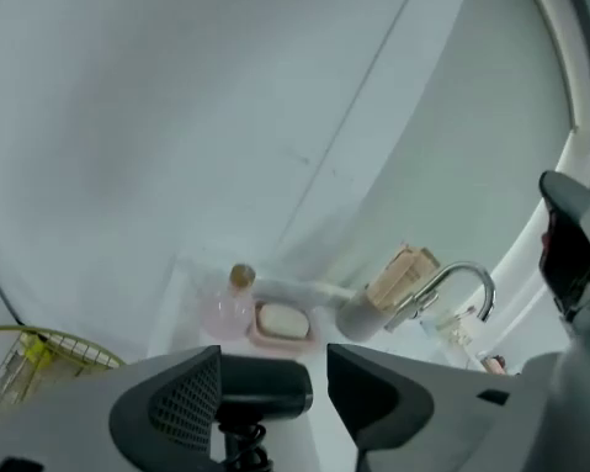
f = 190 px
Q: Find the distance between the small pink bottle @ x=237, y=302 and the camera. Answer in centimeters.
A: Approximately 23.0 cm.
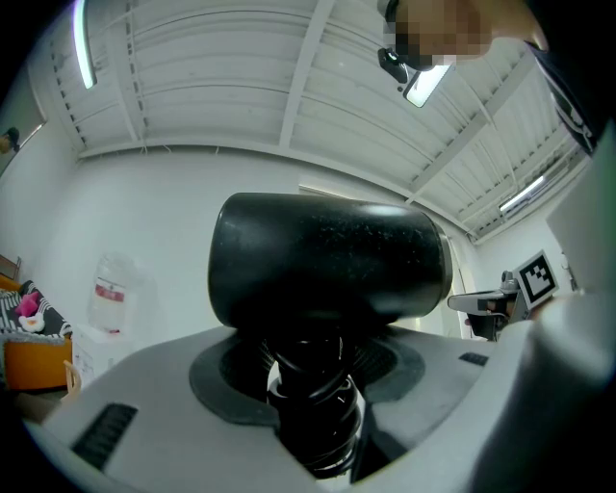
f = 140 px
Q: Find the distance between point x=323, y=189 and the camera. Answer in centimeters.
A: Approximately 169.2 cm.
